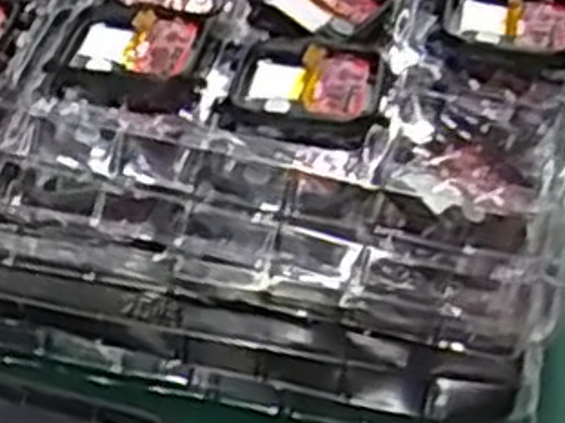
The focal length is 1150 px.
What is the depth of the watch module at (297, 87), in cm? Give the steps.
Edge pixels: (241, 71), (380, 91)
Actual span ≈ 4.1 cm
Span in the image = √((380 − 241)² + (91 − 71)²) = 140 px
Distance from the camera = focal length × actual span / span in the image = 1150 × 4.1 / 140 = 33.7 cm
